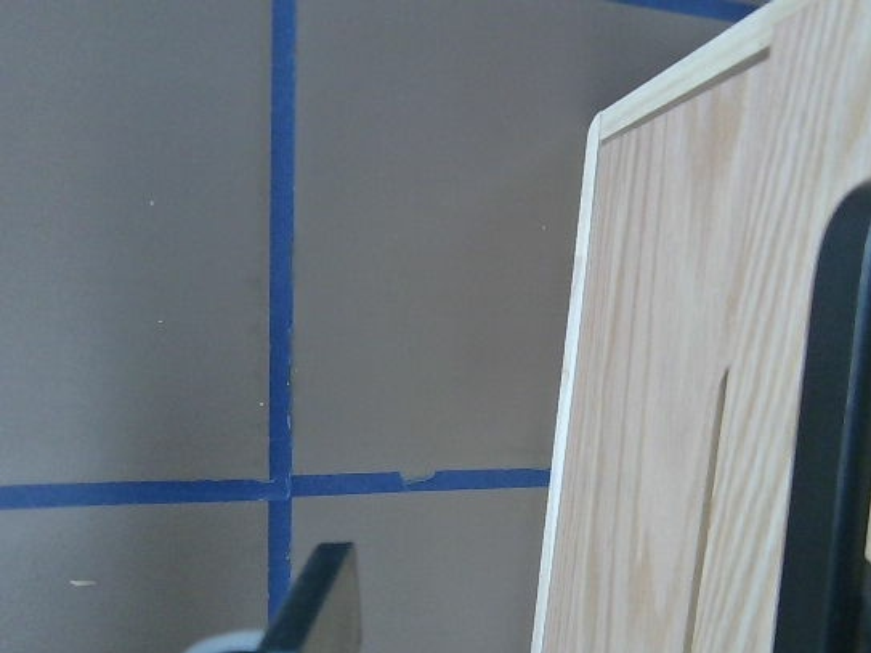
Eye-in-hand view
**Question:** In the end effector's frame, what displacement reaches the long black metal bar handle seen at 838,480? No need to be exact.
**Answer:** Right 0.04 m; up 0.03 m; back 0.03 m.

